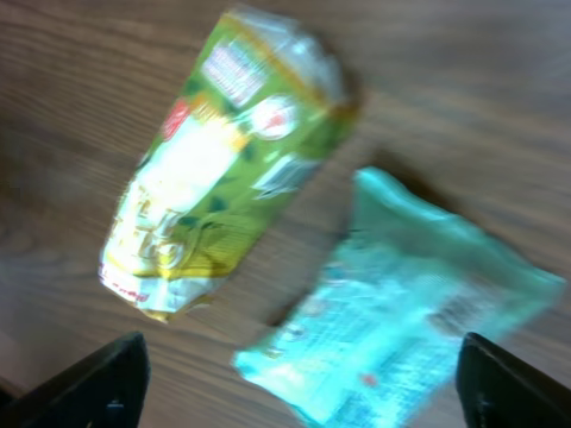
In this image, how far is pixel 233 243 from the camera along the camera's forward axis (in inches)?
7.51

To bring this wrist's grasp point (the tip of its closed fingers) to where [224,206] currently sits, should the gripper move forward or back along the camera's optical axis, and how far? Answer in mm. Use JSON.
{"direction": "forward", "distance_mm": 62}

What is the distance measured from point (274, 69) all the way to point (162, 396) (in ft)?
0.84

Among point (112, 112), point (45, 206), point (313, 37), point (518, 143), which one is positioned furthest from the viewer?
point (45, 206)

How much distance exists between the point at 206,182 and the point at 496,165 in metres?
0.11

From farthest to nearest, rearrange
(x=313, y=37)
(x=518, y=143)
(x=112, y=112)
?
(x=112, y=112) > (x=313, y=37) > (x=518, y=143)

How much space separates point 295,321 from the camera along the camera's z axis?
17.5 centimetres

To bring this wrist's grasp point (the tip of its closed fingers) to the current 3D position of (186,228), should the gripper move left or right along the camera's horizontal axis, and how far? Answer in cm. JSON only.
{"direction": "left", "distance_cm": 4.5}

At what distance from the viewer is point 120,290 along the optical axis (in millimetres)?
171

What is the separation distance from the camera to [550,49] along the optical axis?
12.8cm

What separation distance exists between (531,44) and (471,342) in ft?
0.35

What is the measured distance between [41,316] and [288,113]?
30.7 centimetres

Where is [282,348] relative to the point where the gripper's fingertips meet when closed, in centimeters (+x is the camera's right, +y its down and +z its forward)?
(-0.5, 2.9, 8.7)

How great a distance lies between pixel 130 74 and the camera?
0.21 metres

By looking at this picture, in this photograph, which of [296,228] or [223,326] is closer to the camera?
[296,228]

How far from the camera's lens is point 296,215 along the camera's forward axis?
191mm

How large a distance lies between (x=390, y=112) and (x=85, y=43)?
0.17 m

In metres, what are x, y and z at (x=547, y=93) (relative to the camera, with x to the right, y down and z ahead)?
(0.093, -0.043, 0.132)

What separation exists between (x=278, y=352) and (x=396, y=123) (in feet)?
0.38

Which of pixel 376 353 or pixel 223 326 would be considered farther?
pixel 223 326

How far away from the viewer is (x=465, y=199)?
0.15 meters

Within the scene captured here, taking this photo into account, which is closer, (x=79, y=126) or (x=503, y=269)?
(x=503, y=269)

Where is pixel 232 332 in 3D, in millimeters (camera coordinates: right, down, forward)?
(-32, 72, 235)

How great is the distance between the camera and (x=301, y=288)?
20.3 cm

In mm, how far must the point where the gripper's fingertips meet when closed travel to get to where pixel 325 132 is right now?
82

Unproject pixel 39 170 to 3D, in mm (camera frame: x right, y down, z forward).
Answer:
(-168, -30, 269)

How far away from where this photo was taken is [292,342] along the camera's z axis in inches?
7.01
